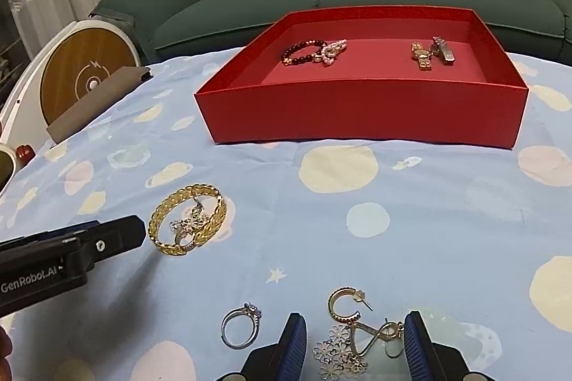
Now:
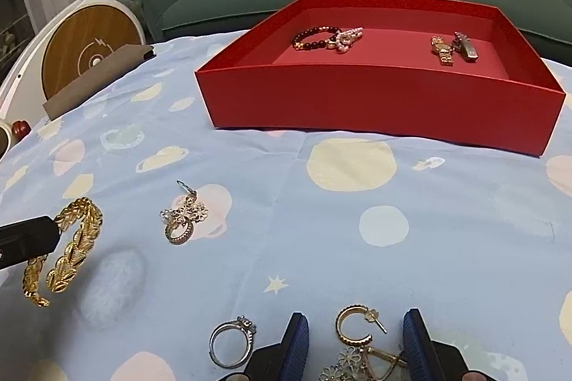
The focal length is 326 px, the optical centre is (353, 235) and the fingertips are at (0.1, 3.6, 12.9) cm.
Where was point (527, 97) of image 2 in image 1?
[497, 95]
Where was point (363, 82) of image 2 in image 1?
[344, 95]
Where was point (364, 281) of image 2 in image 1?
[351, 268]
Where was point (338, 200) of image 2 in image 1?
[327, 201]
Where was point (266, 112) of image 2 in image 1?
[261, 126]
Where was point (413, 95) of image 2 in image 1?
[390, 103]
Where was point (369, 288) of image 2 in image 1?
[356, 274]
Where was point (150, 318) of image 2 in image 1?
[168, 313]
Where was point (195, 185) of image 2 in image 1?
[201, 197]
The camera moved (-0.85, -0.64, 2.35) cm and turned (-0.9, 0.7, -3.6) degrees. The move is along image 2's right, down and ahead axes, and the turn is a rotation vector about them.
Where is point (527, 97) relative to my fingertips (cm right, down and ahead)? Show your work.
Match in image 1: (497, 95)
Lens distortion: too large to triangulate
Estimated depth ≈ 16.1 cm
Right of the camera ≈ 10.3 cm
Down from the camera ≈ -8.2 cm
Offset = (right, down, depth) − fingertips = (10.3, -8.2, 16.1) − (0.1, 3.6, 12.9) = (10.2, -11.8, 3.2) cm
Between the fingers? no
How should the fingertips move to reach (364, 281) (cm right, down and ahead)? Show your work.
Match in image 1: (351, 268)
Lens distortion: small
With the camera's turn undone = (351, 268) rotated by (0.9, -0.7, 3.6) degrees = (345, 263)
Parallax in x = 345 − 364 = -19 px
Pixels from centre = 345 − 353 = -8 px
Depth = (focal length × move right − pixels from centre × move ahead) ÷ parallax = (326 × (-0.85) − (-8) × 2.35) ÷ (-19) = (-277.1 − (-18.8)) ÷ (-19) = -258.3 ÷ (-19) = 13.6 cm
Right of the camera = (x − centre x) × depth ÷ focal length = (364 − 353) × 13.6 ÷ 326 = 0.5 cm
Down from the camera = (y − centre y) × depth ÷ focal length = (281 − 235) × 13.6 ÷ 326 = 1.9 cm
Offset = (right, down, depth) − fingertips = (0.5, 1.9, 13.6) − (0.1, 3.6, 12.9) = (0.4, -1.7, 0.7) cm
Between the fingers? maybe
